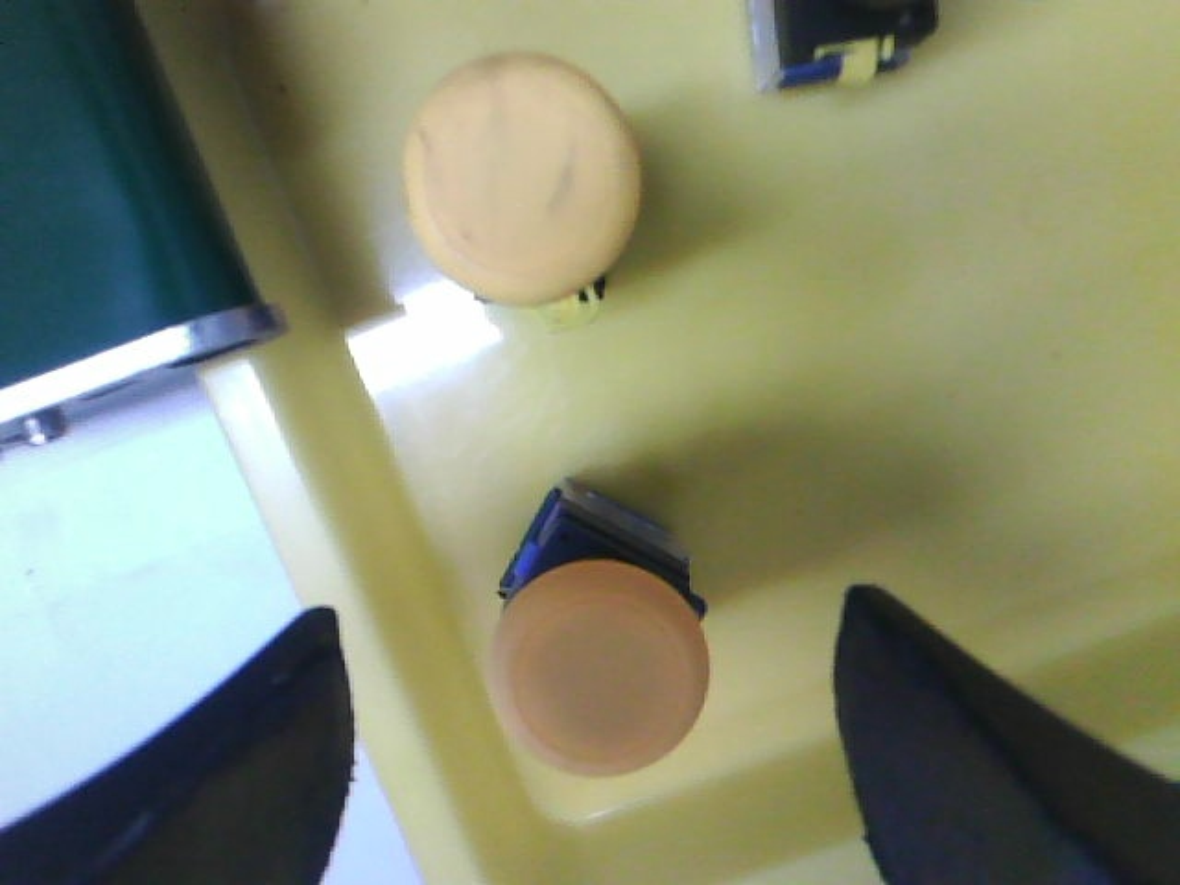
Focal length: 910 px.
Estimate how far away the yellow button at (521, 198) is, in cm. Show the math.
Actual size: about 3.9 cm
Opposite edges: (521, 54), (521, 305)
Size in the image = 305 - 54 = 251 px
Distance from the camera = focal length * actual size / size in the image = 910 * 3.9 / 251 = 14.1 cm
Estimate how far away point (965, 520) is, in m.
0.23
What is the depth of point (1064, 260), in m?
0.22
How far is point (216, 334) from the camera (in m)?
0.15
